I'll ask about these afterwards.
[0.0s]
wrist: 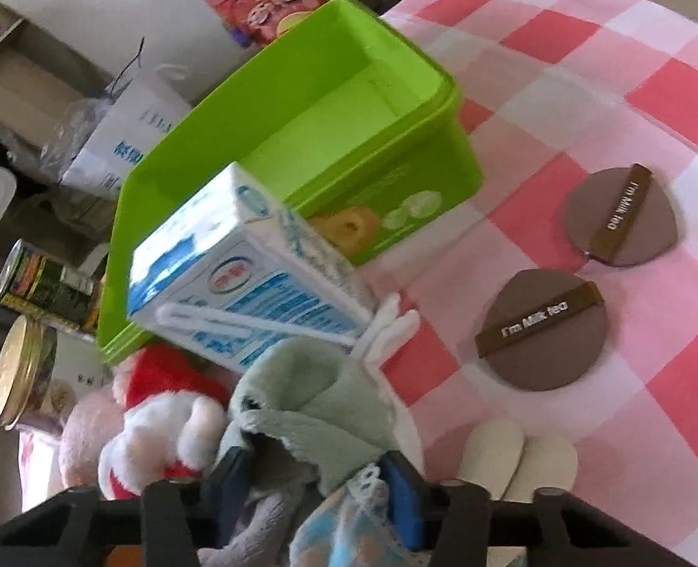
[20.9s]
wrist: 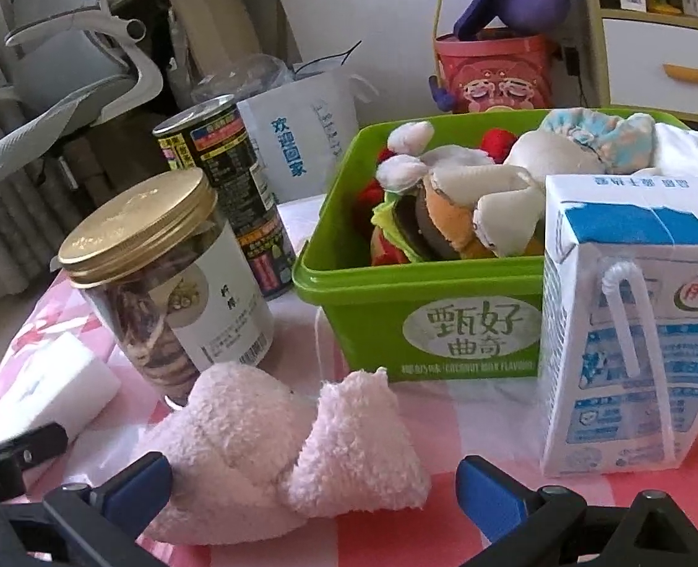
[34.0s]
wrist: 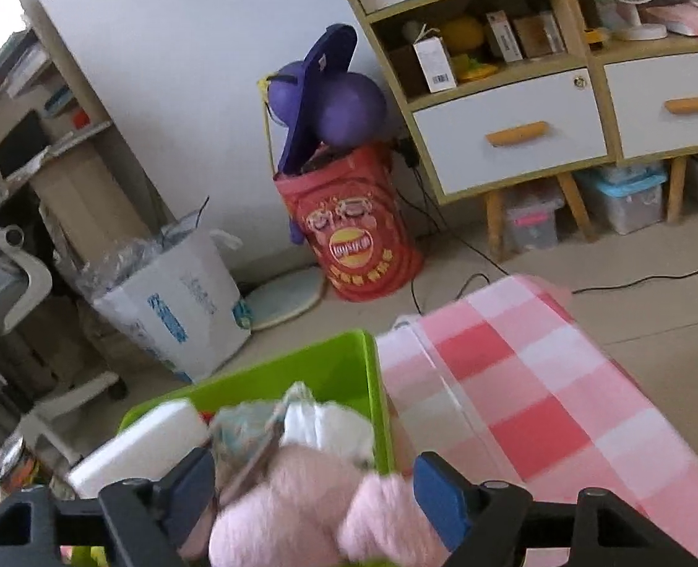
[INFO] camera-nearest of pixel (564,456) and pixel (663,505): Pixel (663,505).
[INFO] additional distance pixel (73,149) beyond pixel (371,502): 39 inches.
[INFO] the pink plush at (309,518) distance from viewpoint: 7 inches.
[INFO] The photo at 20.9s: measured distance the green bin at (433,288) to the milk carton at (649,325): 3 inches.
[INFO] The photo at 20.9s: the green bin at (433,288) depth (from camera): 7 inches.
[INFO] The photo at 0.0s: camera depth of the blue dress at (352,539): 4 inches.
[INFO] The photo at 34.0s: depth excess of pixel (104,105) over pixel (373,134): 9 inches.
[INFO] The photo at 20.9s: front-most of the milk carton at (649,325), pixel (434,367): The milk carton at (649,325).
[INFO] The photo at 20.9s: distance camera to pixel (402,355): 8 inches.
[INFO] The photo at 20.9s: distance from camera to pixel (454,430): 7 inches.
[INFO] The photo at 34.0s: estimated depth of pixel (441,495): 4 inches.
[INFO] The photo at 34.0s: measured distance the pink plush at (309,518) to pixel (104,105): 54 inches.
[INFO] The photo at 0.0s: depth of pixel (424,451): 7 inches.
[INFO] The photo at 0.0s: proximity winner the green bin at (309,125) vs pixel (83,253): The green bin at (309,125).
